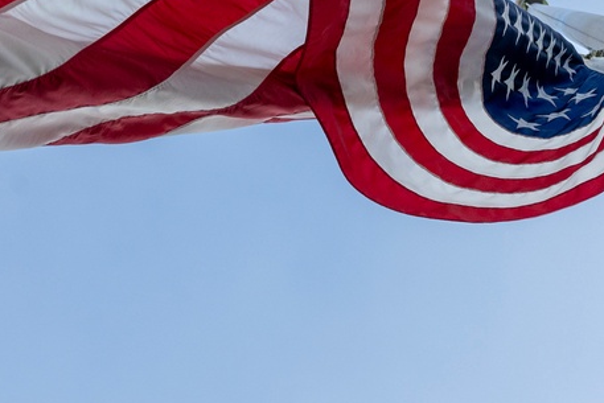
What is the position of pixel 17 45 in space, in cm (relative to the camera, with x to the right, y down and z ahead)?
(-226, -124, 839)

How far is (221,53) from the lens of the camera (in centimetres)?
903

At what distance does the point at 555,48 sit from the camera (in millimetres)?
9732

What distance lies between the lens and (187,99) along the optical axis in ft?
29.4

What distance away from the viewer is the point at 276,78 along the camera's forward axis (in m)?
9.15

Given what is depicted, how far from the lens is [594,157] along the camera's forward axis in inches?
381

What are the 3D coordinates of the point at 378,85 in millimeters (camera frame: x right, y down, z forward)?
(647, -980, 8785)

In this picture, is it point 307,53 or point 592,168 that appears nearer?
point 307,53

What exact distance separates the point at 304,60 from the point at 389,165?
137cm

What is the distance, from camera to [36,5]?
8400mm

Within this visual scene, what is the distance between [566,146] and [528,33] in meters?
1.09

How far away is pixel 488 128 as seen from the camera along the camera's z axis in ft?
30.6

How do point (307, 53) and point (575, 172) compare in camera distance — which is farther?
point (575, 172)

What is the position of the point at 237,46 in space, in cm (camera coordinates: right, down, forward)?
(-56, -134, 907)

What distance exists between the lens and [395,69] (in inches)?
348

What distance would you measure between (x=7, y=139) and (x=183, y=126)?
1.49 meters

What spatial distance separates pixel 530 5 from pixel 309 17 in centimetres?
1008

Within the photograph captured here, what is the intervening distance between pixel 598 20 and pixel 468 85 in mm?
3778

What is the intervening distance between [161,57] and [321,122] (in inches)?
58.8

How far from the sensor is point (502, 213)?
9.71m
